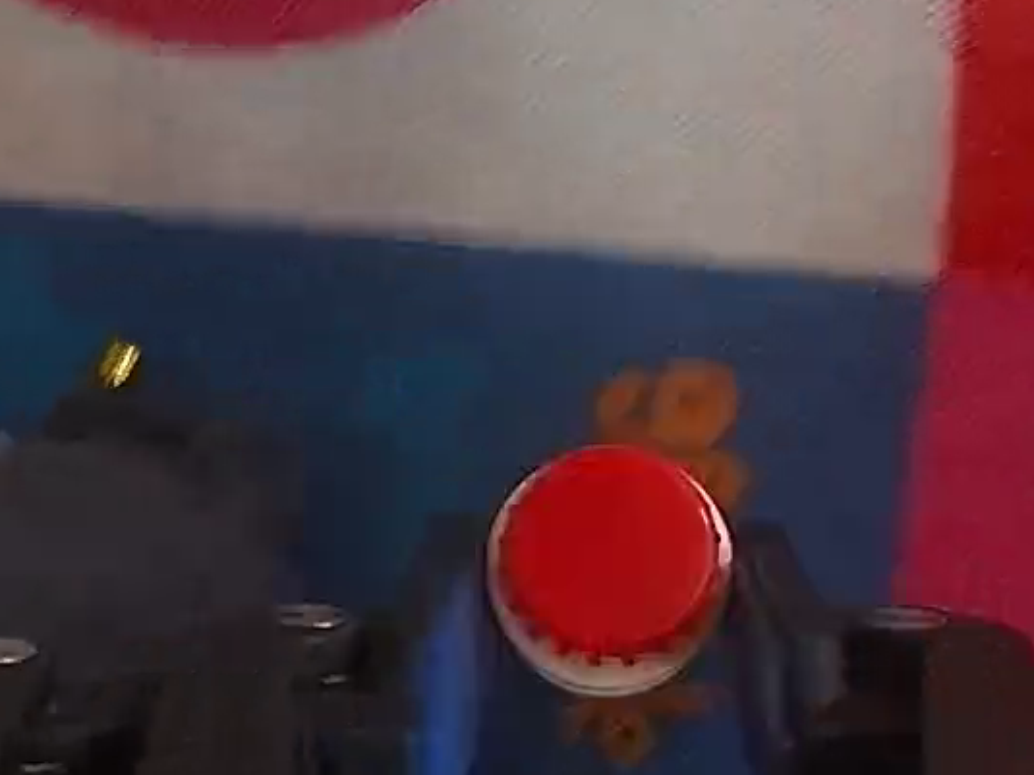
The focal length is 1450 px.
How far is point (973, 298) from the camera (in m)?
0.19
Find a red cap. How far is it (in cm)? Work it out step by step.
Pixel: (607, 557)
Endpoints: (530, 476), (689, 634)
Size in pixels = √((689 − 530)² + (634 − 476)²) = 224 px
True size ≈ 1.8 cm
Distance from the camera = focal length × true size ÷ size in pixels = 1450 × 1.8 ÷ 224 = 11.7 cm
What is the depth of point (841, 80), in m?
0.19
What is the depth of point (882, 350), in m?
0.19
